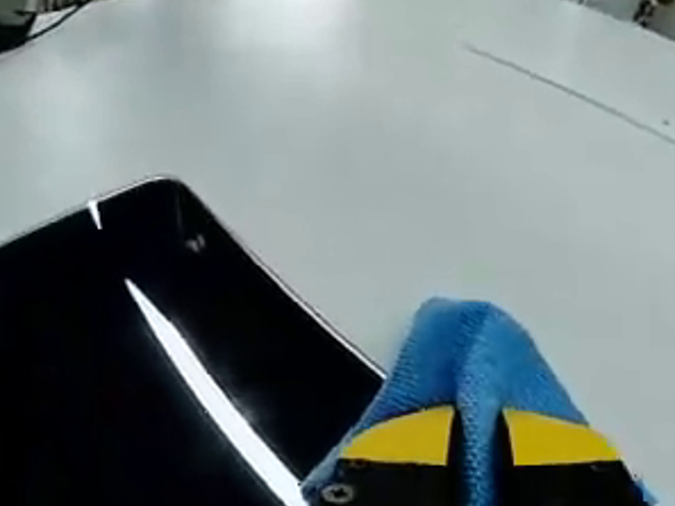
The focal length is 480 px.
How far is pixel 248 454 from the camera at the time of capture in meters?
0.131

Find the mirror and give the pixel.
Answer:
(85, 398)

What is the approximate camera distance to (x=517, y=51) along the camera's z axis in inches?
18.42

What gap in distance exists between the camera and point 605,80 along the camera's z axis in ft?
1.386

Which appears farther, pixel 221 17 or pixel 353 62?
pixel 221 17

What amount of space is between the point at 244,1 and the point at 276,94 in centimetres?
33.2

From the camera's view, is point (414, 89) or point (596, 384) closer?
point (596, 384)

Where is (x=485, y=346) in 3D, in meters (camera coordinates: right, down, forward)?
(0.039, 0.026, 0.124)

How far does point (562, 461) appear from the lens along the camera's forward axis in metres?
0.080

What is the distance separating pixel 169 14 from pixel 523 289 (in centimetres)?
52.9

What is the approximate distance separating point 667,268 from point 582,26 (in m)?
0.642

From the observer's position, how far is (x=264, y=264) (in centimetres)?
19.8

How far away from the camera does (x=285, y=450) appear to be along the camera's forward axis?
0.436 ft

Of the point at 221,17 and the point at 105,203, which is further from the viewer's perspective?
the point at 221,17

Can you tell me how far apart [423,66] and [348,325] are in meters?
0.300

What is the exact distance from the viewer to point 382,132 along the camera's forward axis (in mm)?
294

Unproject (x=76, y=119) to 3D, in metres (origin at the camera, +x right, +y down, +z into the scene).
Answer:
(-0.192, -0.085, 0.295)

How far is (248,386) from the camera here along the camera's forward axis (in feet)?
0.491
